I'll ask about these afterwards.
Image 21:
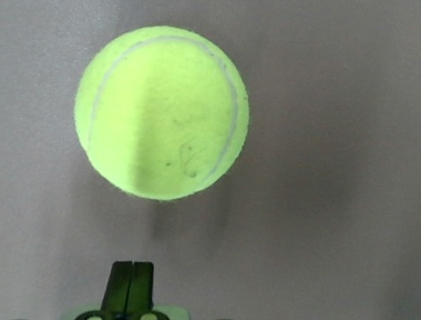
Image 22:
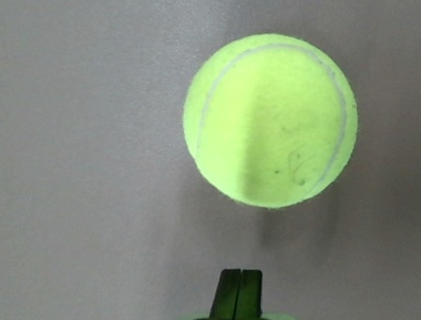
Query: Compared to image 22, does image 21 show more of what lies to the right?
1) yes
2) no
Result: 1
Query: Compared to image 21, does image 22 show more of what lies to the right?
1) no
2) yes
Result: 1
